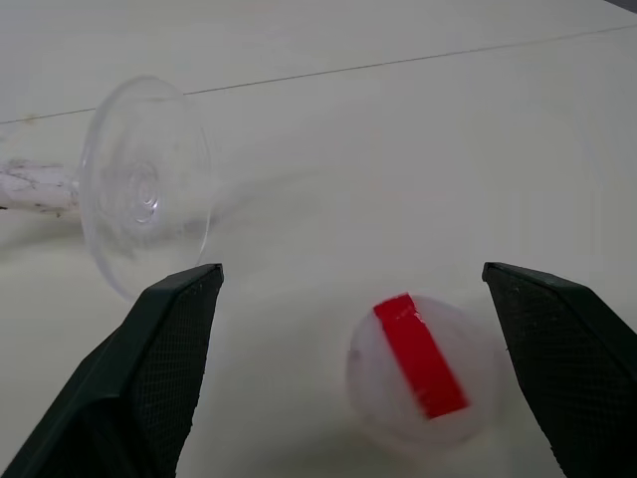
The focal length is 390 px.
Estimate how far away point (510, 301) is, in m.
0.090
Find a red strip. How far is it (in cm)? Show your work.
Position in the image: (422, 366)
Edge pixels: (399, 367), (438, 347)
Size in the image = sqrt((438 - 399)^2 + (367 - 347)^2) = 44 px
Real size: about 1.1 cm
Distance from the camera = focal length * real size / size in the image = 390 * 1.1 / 44 = 9.8 cm
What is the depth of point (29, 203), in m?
0.143
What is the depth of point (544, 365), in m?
0.076
